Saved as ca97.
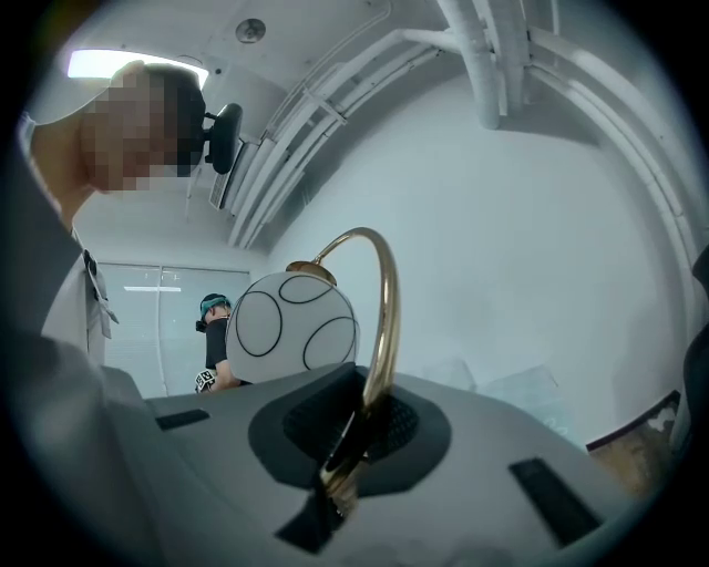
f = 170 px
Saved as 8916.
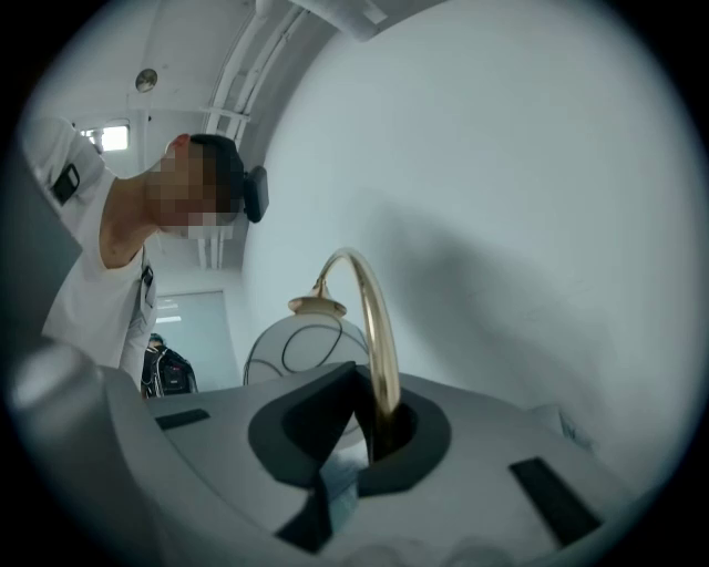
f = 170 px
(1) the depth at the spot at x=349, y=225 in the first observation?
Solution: About 138 centimetres.
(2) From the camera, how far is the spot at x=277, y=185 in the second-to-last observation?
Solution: I'd estimate 156 centimetres.
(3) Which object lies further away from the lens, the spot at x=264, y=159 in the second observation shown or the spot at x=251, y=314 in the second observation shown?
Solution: The spot at x=251, y=314 in the second observation shown is farther.
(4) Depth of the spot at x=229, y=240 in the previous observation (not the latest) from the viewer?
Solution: Looks like 202 centimetres.
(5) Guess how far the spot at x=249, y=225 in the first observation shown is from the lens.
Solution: About 192 centimetres from the camera.
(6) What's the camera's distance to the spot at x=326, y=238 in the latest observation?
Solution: Around 57 centimetres.
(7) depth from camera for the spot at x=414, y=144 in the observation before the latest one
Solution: The camera is 102 centimetres from the spot at x=414, y=144 in the observation before the latest one.
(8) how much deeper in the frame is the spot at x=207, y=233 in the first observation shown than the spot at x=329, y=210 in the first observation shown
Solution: 30 centimetres, approximately.
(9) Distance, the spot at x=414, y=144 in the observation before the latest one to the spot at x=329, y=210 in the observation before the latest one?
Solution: Close to 95 centimetres.
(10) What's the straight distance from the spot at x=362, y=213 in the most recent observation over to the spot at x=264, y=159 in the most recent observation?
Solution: Looks like 164 centimetres.
